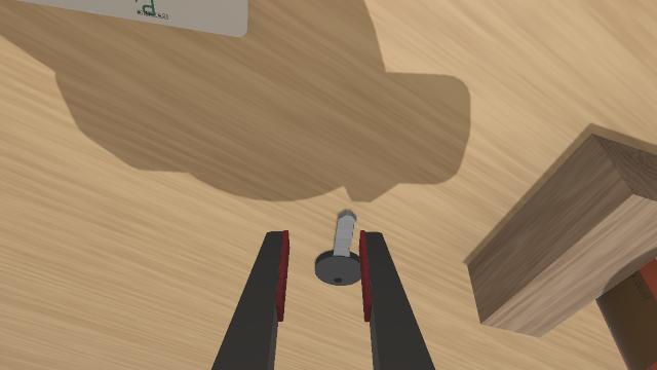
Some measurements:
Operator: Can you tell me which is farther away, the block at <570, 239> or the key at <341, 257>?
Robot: The key.
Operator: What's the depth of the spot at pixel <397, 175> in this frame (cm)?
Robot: 15.5 centimeters.
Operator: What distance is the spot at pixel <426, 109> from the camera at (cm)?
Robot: 13.5 centimeters.
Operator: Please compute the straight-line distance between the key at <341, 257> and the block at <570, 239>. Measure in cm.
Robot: 8.9 centimeters.
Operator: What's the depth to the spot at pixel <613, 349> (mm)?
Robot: 234 millimeters.
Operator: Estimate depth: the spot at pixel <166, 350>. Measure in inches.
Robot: 10.5 inches.
